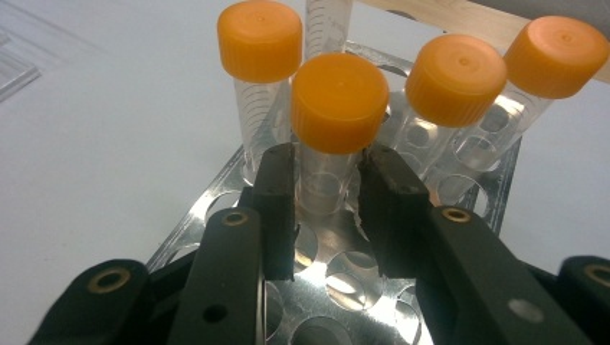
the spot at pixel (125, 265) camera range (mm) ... 62
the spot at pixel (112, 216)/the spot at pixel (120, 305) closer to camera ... spot at pixel (120, 305)
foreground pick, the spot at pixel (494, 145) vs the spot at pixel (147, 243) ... spot at pixel (494, 145)
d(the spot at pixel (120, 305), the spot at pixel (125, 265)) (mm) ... 11
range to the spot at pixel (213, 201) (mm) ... 112
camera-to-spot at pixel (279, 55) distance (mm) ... 73
